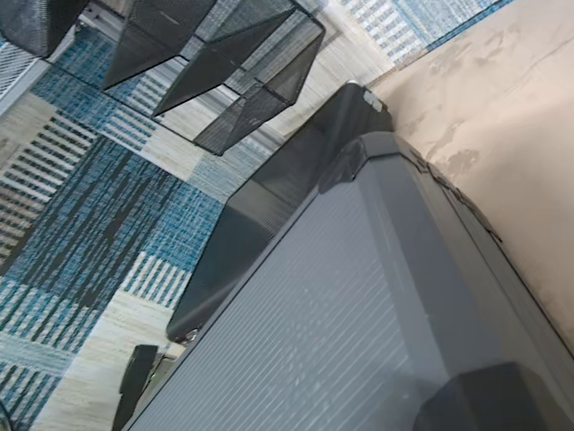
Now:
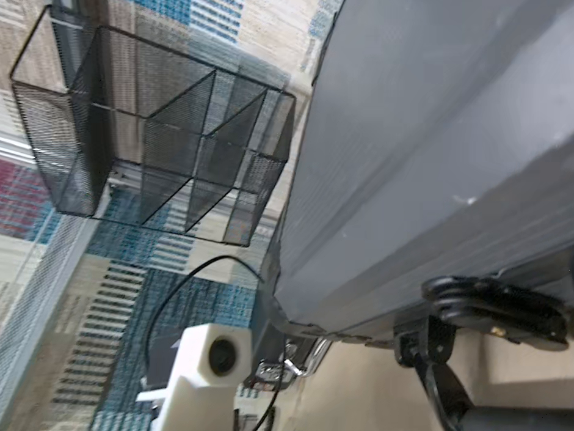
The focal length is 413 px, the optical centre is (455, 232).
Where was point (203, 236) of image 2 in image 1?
[172, 125]
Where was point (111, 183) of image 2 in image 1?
[81, 20]
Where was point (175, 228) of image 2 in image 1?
[140, 107]
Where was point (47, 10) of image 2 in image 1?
out of view
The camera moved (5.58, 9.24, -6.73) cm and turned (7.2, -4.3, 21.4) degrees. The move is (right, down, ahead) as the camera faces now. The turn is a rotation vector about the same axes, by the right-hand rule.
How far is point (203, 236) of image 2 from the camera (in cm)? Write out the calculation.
Same point in image 1: (172, 125)
Lens distortion: small, but non-square pixels can throw off triangulation
Depth ≈ 89.9 cm
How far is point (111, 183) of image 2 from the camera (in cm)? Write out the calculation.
Same point in image 1: (81, 20)
Lens distortion: small, but non-square pixels can throw off triangulation
Depth ≈ 83.3 cm
